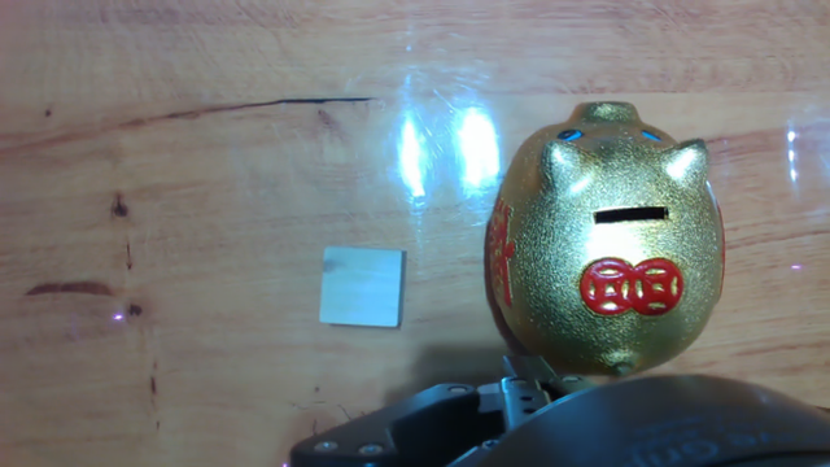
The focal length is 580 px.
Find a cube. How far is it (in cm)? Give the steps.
Location: (361, 286)
Edge pixels: (322, 283), (402, 289)
Apparent span = √((402 - 322)² + (289 - 283)²) = 80 px
True span ≈ 5.2 cm
Depth = focal length · true span / apparent span = 580 · 5.2 / 80 = 37.7 cm
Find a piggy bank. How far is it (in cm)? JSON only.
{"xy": [607, 243], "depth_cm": 29.8}
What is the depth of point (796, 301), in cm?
41.5
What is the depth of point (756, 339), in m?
0.416
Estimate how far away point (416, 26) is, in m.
0.421
